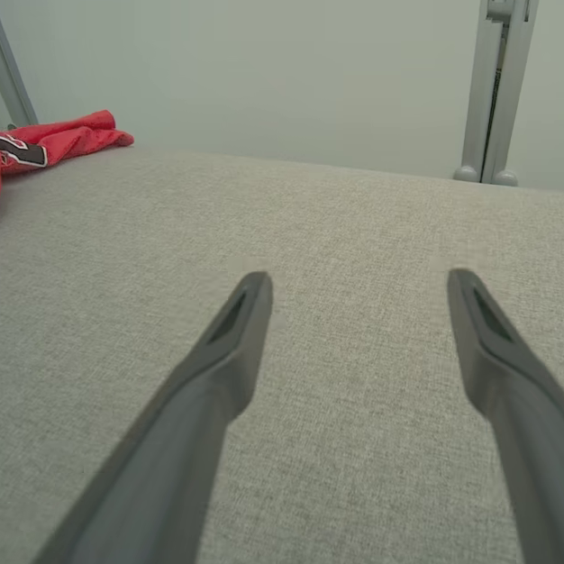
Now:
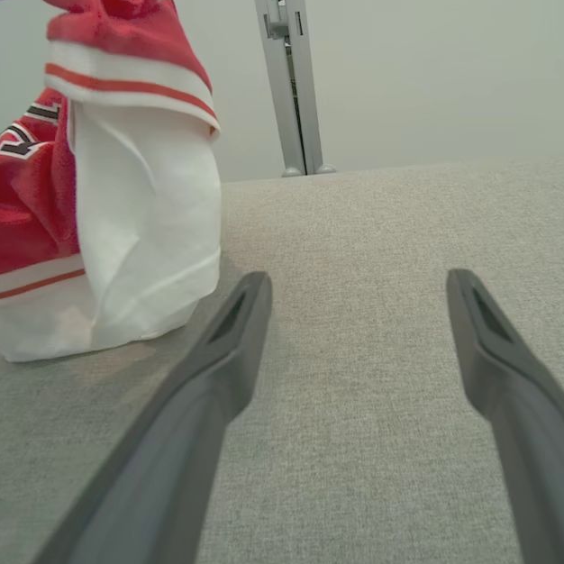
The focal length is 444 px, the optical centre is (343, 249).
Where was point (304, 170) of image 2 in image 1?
[480, 172]
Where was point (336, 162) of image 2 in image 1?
[518, 170]
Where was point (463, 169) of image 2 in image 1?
out of view
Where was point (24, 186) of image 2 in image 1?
moved
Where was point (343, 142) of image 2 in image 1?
[537, 150]
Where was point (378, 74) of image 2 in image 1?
out of view
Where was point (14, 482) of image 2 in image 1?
hidden
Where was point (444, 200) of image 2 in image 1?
out of view
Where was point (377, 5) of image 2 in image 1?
out of view
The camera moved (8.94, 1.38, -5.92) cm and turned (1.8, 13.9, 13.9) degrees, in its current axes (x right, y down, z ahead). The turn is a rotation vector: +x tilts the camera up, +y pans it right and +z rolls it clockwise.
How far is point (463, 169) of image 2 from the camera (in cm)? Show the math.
In image 1: out of view, so can't triangulate
Depth by eye ≈ 48.2 cm
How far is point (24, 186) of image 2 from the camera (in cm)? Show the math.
In image 1: it moved, so can't triangulate
Depth by eye ≈ 20.7 cm
